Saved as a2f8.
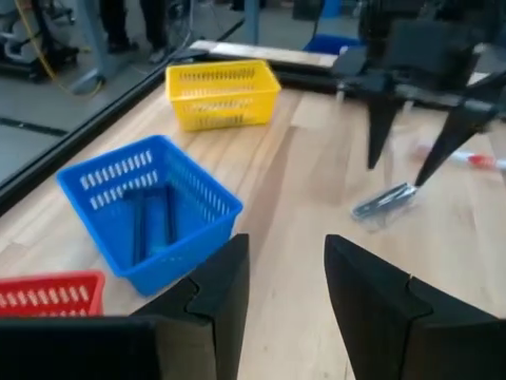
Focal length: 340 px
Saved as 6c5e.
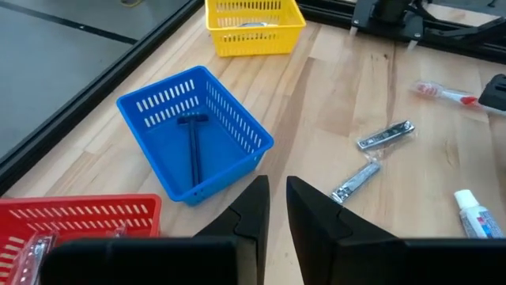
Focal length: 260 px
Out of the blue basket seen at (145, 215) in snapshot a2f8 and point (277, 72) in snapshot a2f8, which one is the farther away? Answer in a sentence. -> From the camera's viewpoint, the farther of the blue basket seen at (145, 215) in snapshot a2f8 and point (277, 72) in snapshot a2f8 is point (277, 72) in snapshot a2f8.
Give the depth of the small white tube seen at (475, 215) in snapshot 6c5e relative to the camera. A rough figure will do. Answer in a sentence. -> The z-distance from the camera to the small white tube seen at (475, 215) in snapshot 6c5e is 258 mm.
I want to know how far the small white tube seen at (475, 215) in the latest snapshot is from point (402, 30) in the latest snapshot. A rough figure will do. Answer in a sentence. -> Between the small white tube seen at (475, 215) in the latest snapshot and point (402, 30) in the latest snapshot, the distance is 343 mm.
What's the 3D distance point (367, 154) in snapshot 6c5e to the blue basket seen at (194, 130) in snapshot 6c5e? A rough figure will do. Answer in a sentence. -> Going straight from point (367, 154) in snapshot 6c5e to the blue basket seen at (194, 130) in snapshot 6c5e covers 221 mm.
